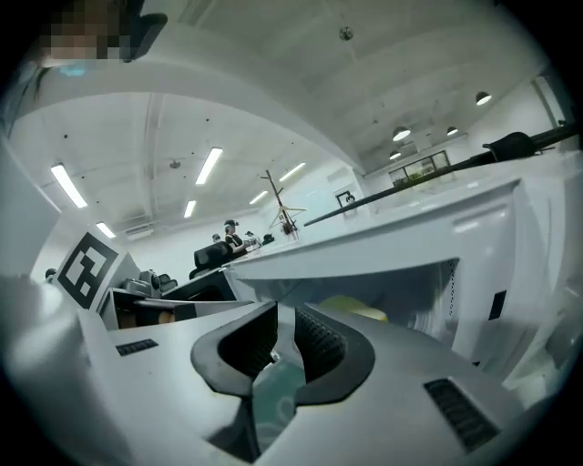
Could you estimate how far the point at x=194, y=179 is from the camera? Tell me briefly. In camera coordinates, the point at x=194, y=179 has a depth of 10.4 feet.
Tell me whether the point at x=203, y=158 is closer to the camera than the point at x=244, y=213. Yes
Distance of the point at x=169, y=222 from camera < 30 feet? Yes
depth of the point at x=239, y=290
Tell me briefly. The point at x=239, y=290 lies at roughly 0.8 feet from the camera.
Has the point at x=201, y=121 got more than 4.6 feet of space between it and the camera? Yes
